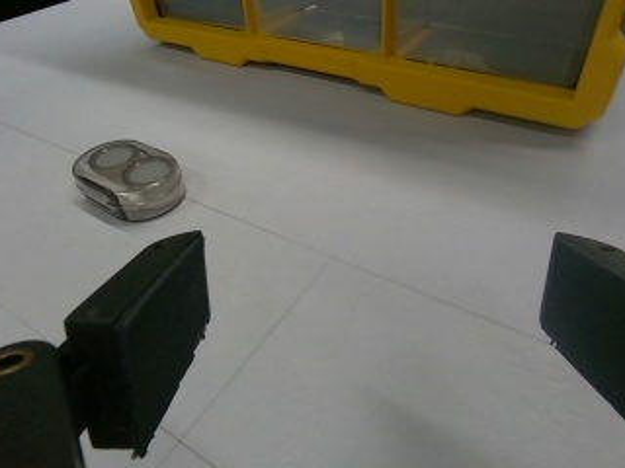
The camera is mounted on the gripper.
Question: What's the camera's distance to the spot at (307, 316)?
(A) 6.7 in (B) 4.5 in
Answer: (A) 6.7 in

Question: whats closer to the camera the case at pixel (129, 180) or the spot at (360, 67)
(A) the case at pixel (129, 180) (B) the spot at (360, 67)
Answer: (A) the case at pixel (129, 180)

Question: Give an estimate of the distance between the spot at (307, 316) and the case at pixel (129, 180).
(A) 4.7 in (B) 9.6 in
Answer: (A) 4.7 in

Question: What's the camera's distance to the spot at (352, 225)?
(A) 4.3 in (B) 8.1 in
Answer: (B) 8.1 in

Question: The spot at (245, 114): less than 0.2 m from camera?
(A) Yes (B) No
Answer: (B) No

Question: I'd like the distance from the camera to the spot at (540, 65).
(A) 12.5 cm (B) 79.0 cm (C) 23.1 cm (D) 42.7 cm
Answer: (C) 23.1 cm

